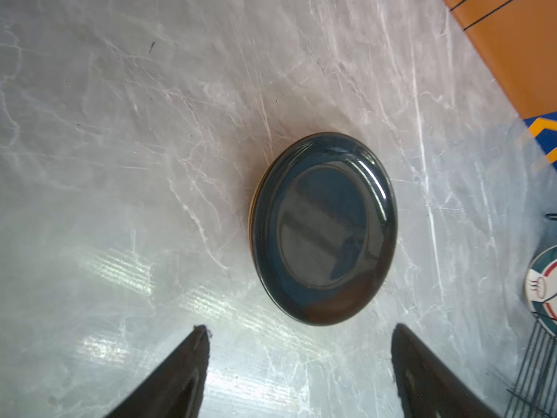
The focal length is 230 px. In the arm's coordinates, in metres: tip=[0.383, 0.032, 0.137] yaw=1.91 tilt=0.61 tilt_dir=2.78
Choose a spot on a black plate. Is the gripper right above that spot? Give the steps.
Black plate: at (322, 229)
Spot straight below the gripper: (241, 264)
Gap right in the picture ≈ 0.067 m
Gap up in the picture ≈ 0.030 m
Picture right, in the arm's axes = (cos(yaw), sin(yaw)) = (cos(1.91), sin(1.91)) = (-0.333, 0.943)
Picture up, in the arm's axes = (-sin(yaw), cos(yaw)) = (-0.943, -0.333)
Move = gap right · picture right + gap up · picture up = 0.067 · (-0.333, 0.943) + 0.030 · (-0.943, -0.333) = (-0.051, 0.053) m
Goal = tip + move = (0.383, 0.032) + (-0.051, 0.053) = (0.332, 0.085) m
Length of the move = √((-0.051)² + 0.053²) = 0.074 m
Lined up (within 0.02 m)? 0.074 ≥ 0.02, so no
